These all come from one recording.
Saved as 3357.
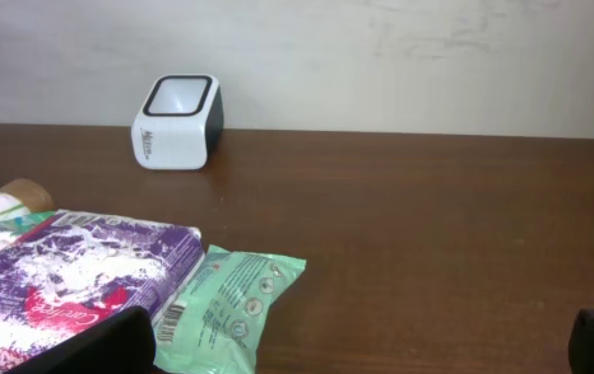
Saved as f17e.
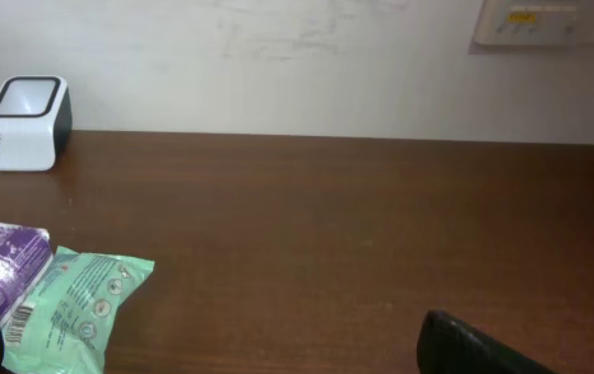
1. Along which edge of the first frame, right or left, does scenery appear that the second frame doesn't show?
left
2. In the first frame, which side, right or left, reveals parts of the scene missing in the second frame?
left
